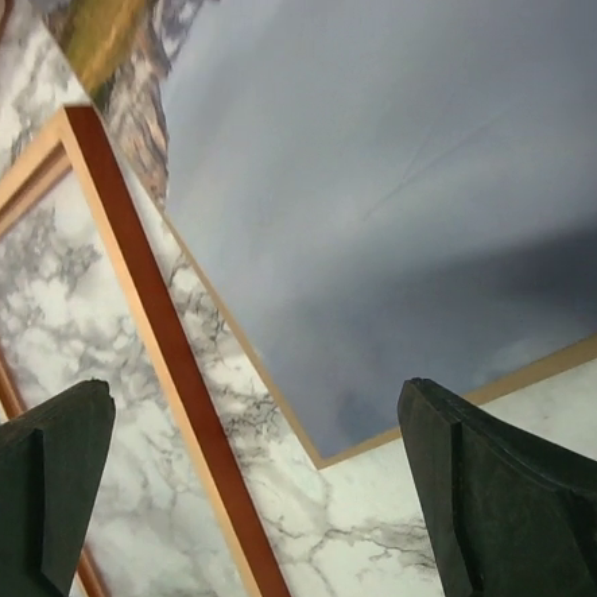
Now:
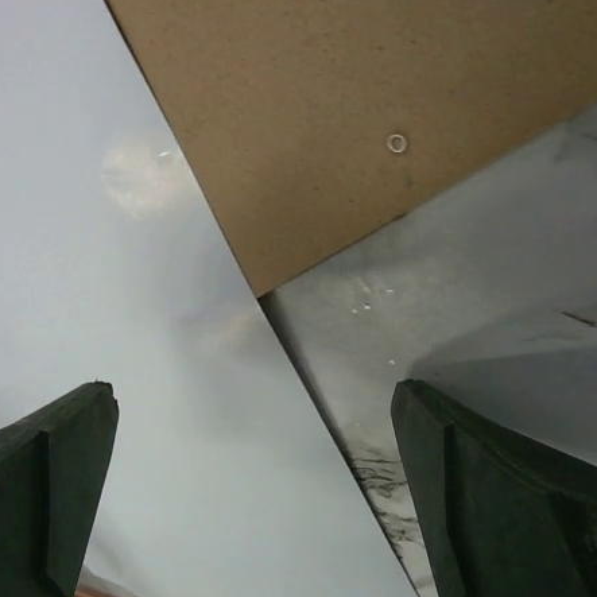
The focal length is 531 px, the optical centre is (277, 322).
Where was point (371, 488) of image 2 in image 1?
hidden
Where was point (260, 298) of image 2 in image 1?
hidden
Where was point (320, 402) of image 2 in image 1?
hidden
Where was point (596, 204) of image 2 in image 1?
out of view
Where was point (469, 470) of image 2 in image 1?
on the gripper
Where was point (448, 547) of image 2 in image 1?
on the gripper
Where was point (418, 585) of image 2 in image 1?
out of view
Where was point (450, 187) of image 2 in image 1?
out of view
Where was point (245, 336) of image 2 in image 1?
hidden
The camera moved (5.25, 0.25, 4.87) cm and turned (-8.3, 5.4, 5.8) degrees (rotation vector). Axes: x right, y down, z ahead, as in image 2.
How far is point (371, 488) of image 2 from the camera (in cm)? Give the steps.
Match in image 1: hidden, so can't triangulate
Estimated depth ≈ 18.1 cm
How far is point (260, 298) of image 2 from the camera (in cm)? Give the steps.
Match in image 1: hidden, so can't triangulate
Estimated depth ≈ 16.6 cm
